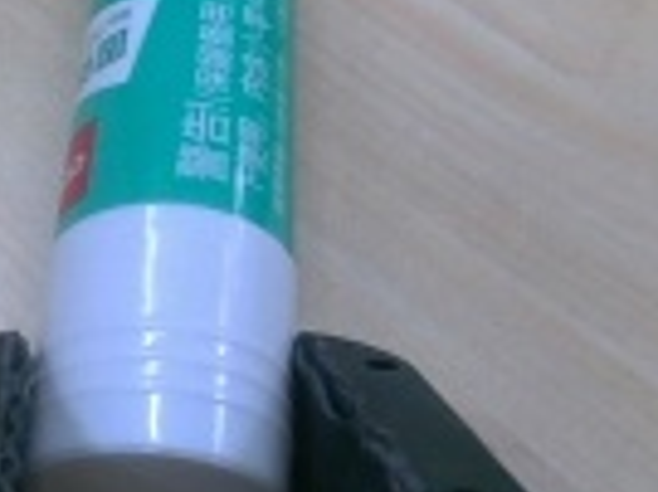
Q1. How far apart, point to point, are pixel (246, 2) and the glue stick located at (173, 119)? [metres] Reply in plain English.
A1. Roughly 0.018 m.

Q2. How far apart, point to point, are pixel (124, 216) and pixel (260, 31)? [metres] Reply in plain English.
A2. Roughly 0.027 m.

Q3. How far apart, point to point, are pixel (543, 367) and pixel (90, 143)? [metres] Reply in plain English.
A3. Roughly 0.058 m.

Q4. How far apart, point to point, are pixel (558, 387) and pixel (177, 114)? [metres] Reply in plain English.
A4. Roughly 0.055 m.

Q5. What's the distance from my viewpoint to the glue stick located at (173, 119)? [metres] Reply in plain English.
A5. 0.099 m.

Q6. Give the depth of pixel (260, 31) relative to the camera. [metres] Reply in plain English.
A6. 0.110 m or so.

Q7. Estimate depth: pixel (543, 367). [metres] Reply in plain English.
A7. Close to 0.127 m.

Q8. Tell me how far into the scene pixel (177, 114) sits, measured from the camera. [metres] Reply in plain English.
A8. Pixel (177, 114) sits about 0.099 m away.

